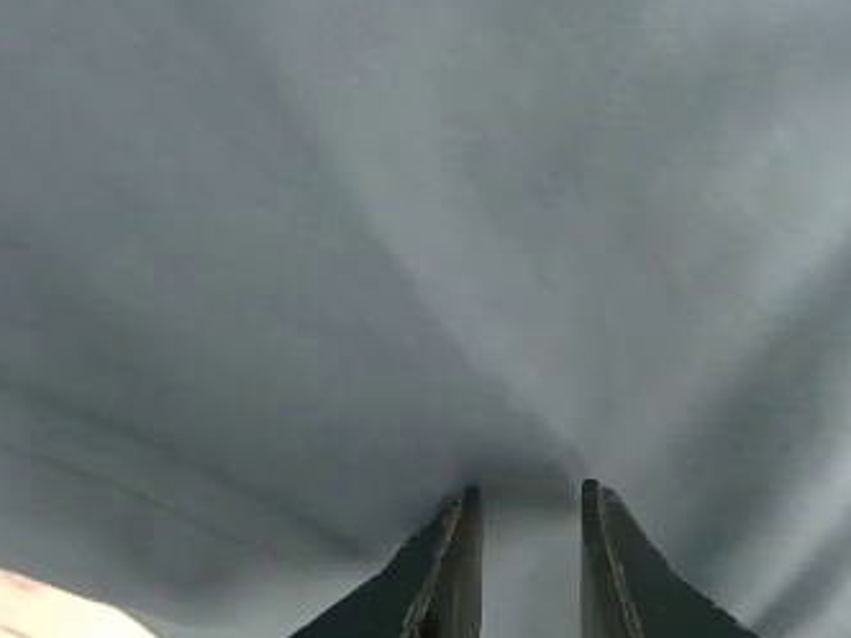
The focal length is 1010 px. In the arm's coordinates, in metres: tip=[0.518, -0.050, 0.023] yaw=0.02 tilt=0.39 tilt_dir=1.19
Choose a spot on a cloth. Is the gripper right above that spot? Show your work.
Cloth: at (816, 157)
Spot straight below the gripper: (519, 478)
Gap right in the picture ≈ 0.042 m
Gap up in the picture ≈ 0.048 m
Picture right, in the arm's axes = (cos(yaw), sin(yaw)) = (cos(0.02), sin(0.02)) = (1.000, 0.020)
Picture up, in the arm's axes = (-sin(yaw), cos(yaw)) = (-0.020, 1.000)
Move = gap right × picture right + gap up × picture up = 0.042 × (1.000, 0.020) + 0.048 × (-0.020, 1.000) = (0.041, 0.049) m
Target = tip + move = (0.518, -0.050) + (0.041, 0.049) = (0.559, -0.001) m
Distance to move = √(0.041² + 0.049²) = 0.064 m
Lined up (within 0.02 m)? 0.064 ≥ 0.02, so no
